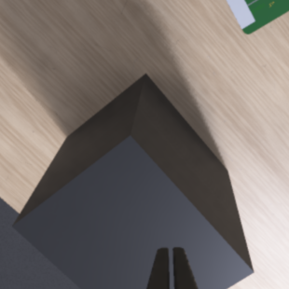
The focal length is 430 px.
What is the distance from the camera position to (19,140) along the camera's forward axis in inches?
10.78

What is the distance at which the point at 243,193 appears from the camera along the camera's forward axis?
27.9 centimetres

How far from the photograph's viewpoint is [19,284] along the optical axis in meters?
1.38

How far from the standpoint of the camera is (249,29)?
0.779 ft

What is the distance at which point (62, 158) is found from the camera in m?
0.22

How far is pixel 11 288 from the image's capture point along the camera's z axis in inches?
54.43

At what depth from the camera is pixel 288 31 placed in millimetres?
237

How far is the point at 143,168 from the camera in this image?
16.7 cm

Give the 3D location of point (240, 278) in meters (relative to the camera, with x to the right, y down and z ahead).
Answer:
(0.041, 0.057, 0.185)

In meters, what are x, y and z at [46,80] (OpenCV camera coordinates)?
(-0.058, -0.038, 0.258)

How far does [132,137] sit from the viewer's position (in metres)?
0.16

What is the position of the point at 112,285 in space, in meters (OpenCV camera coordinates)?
(-0.014, 0.061, 0.190)

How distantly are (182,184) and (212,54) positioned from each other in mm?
99
